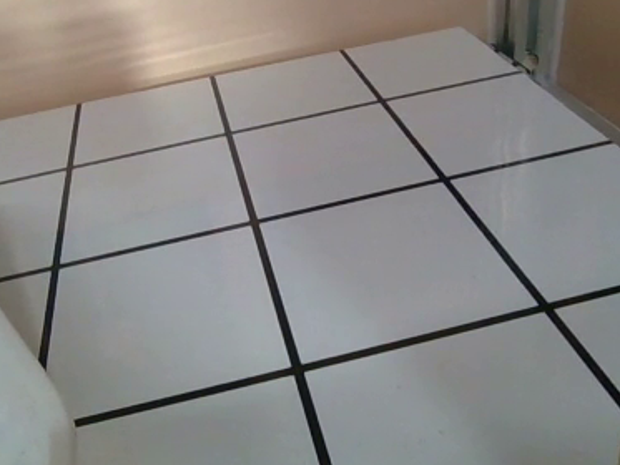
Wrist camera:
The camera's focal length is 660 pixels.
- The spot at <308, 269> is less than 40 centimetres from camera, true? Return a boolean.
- true
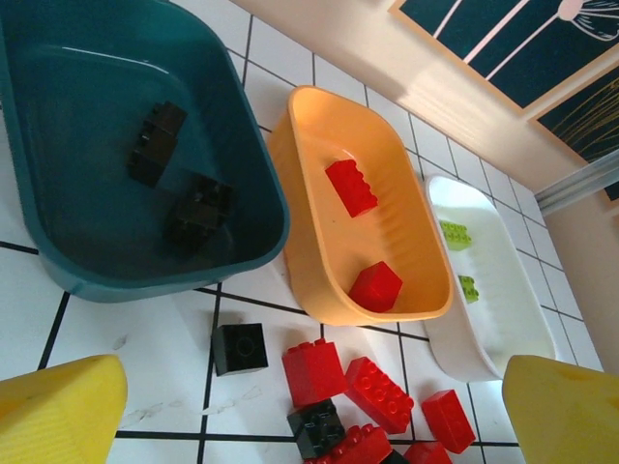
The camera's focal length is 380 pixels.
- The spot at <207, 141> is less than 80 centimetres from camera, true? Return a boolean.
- true
